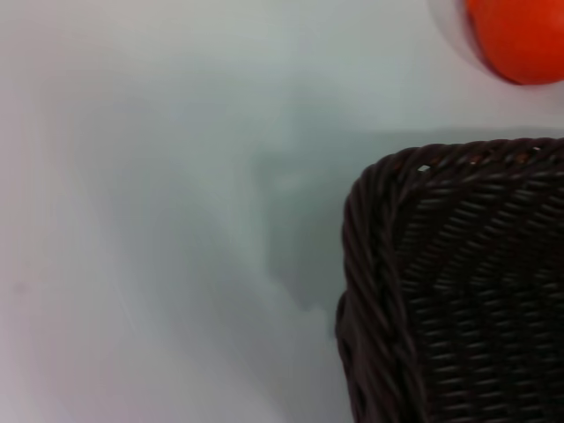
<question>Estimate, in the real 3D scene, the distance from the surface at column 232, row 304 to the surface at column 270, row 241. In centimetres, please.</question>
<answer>4.0</answer>
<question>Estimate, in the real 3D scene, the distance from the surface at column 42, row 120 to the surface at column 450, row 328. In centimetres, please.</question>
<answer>24.3</answer>
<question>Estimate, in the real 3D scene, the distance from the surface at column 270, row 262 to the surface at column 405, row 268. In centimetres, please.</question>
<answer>7.3</answer>
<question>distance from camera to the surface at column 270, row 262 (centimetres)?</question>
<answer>28.5</answer>
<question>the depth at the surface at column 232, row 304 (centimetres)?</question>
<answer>27.3</answer>
